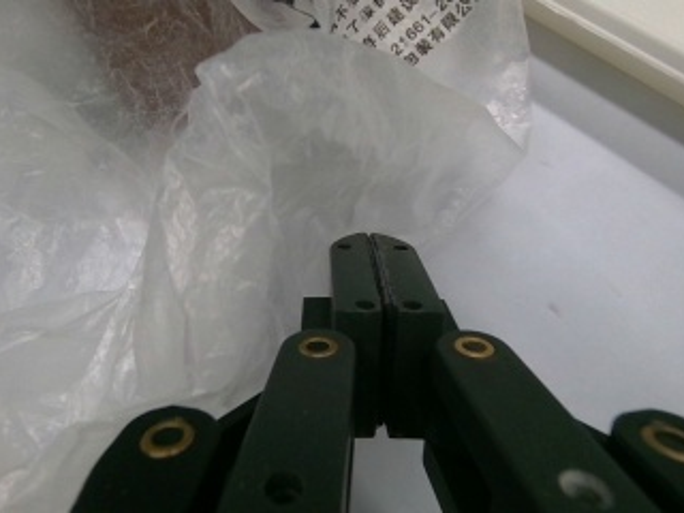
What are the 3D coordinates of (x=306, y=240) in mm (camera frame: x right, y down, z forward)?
(-9, -4, 112)

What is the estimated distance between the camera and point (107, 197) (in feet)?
0.381

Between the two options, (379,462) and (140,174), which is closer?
(379,462)

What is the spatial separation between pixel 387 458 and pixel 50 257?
8.9 centimetres

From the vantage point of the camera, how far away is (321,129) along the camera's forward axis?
0.117 metres

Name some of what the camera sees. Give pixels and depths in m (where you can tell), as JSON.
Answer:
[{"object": "clear plastic bag", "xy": [13, 266]}, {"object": "empty white bin", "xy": [665, 65], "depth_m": 0.121}]

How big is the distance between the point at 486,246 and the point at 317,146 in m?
0.050

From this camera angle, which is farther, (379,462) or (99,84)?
(99,84)

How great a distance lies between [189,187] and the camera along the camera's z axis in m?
0.112

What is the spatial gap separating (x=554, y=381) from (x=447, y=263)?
0.118ft

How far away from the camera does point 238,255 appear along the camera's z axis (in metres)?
0.106

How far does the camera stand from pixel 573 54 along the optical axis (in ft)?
0.505

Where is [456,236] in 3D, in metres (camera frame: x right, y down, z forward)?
(0.029, -0.005, 0.118)

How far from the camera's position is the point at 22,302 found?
103 millimetres

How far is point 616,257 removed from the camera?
121 mm

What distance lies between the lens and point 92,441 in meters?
0.092

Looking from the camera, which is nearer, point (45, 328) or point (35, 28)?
point (45, 328)

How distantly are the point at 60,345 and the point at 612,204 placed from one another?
0.467 ft
